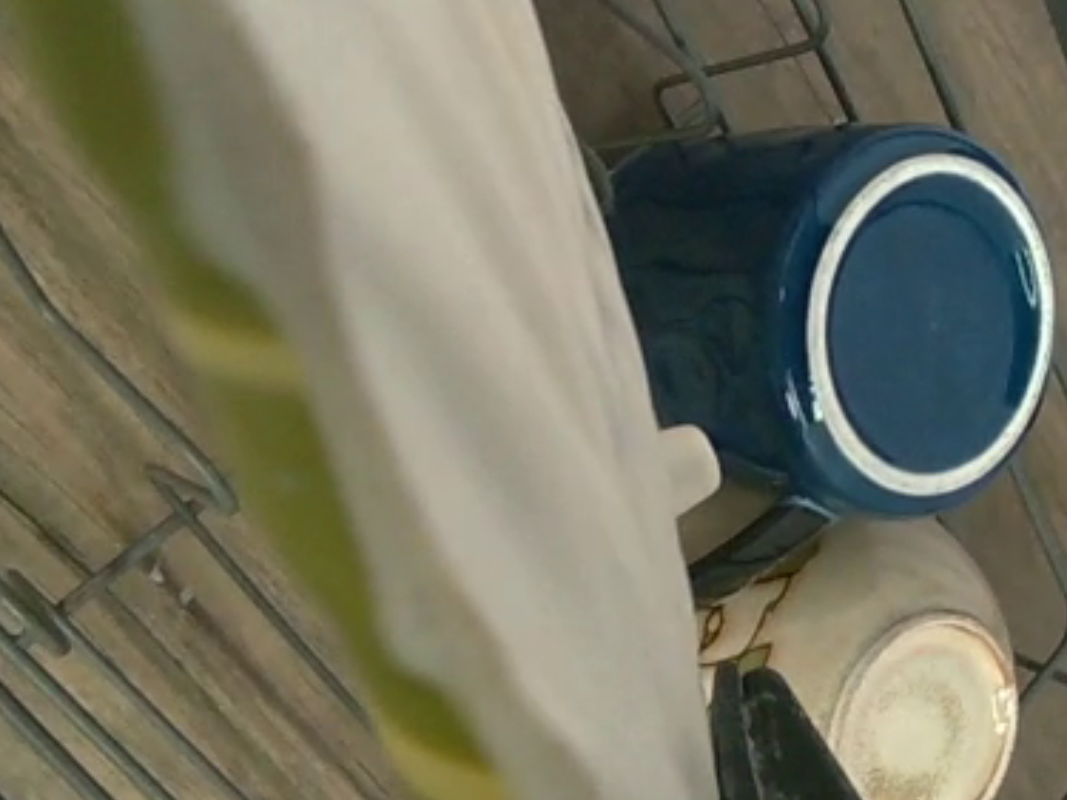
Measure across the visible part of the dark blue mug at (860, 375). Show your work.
Physical size ≈ 8.0 cm
Edges: (801, 132), (895, 517)
Apparent size = √((895 − 801)² + (517 − 132)²) = 396 px
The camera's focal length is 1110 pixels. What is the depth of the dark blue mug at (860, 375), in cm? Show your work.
Distance from the camera = focal length × physical size / apparent size = 1110 × 8.0 / 396 = 22.4 cm
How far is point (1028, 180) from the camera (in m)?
0.393
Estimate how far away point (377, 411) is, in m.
0.062
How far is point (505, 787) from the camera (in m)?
0.065
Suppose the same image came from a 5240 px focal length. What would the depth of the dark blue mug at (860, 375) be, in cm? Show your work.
Distance from the camera = focal length × physical size / apparent size = 5240 × 8.0 / 396 = 105.9 cm
